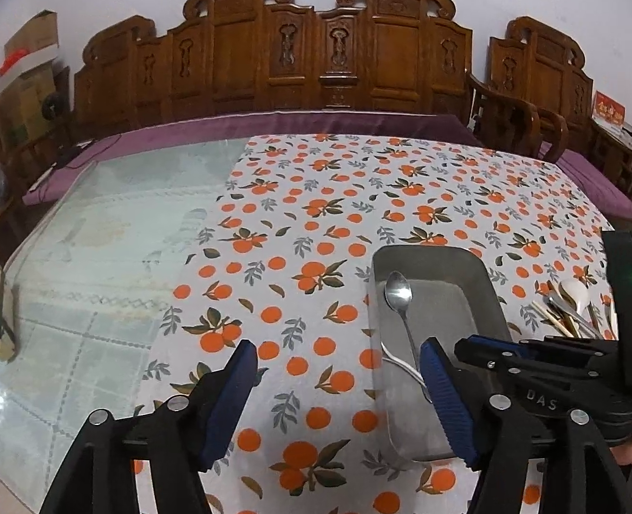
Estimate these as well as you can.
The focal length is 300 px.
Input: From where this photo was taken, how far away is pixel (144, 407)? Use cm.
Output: 22.6
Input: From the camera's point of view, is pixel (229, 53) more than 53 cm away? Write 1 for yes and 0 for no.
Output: 1
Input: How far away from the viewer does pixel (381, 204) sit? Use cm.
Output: 44.4
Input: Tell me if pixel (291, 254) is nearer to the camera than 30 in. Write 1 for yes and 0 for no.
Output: 1
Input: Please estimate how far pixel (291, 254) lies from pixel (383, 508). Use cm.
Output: 29.6
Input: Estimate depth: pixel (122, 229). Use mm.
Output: 435
